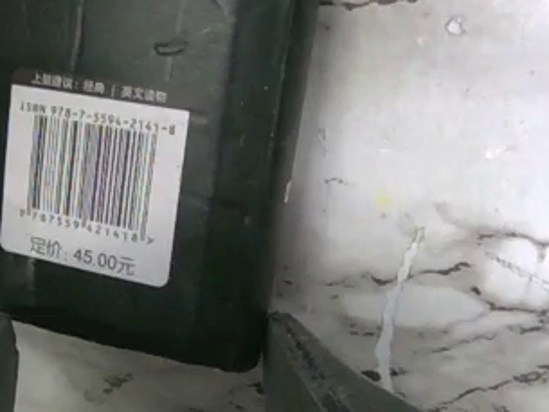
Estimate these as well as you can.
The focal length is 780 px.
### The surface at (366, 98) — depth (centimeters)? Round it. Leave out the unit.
14

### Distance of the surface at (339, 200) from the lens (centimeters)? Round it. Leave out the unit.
15

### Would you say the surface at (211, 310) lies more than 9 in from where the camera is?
no

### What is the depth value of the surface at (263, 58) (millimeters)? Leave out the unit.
130

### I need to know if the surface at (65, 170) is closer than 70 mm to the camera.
no

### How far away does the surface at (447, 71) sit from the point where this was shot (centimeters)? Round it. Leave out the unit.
14

